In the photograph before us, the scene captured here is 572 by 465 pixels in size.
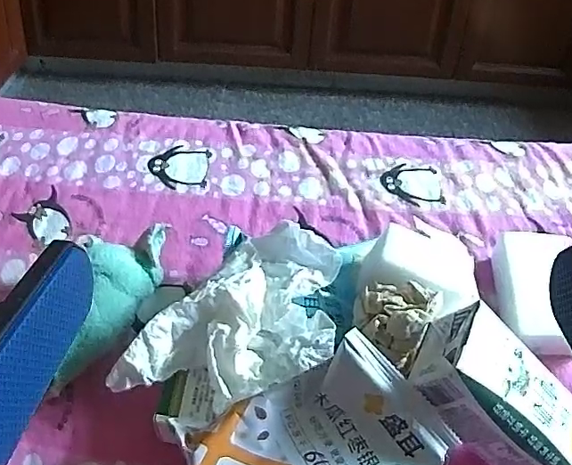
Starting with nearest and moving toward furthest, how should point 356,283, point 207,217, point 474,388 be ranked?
point 474,388, point 356,283, point 207,217

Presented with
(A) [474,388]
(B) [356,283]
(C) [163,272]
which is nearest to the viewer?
(A) [474,388]

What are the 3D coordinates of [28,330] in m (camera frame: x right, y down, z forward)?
(-0.046, 0.020, 0.092)

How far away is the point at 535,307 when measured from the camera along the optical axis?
32.2 cm

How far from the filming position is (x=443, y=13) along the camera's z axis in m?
1.27

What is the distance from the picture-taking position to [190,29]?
130.9 centimetres

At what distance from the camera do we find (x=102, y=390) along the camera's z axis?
0.30m

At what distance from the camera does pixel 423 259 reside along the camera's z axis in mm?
306

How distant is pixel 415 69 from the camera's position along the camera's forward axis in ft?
4.55

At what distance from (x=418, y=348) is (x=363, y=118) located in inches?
46.18

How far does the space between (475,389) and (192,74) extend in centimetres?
130.5

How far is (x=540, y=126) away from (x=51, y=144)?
133.1 centimetres

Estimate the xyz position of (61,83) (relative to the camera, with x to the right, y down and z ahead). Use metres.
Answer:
(-0.607, -0.372, 1.352)

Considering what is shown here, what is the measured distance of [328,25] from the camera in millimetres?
1296

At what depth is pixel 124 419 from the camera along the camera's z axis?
11.58 inches

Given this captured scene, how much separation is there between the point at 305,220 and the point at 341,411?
18.6 centimetres

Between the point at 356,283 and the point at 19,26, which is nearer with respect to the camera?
the point at 356,283

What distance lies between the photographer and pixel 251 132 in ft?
1.57

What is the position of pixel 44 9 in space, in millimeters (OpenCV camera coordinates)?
(-645, -546, 1253)

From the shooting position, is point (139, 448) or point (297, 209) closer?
point (139, 448)

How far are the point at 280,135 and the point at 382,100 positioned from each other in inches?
40.58

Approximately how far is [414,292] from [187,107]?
1.15 m
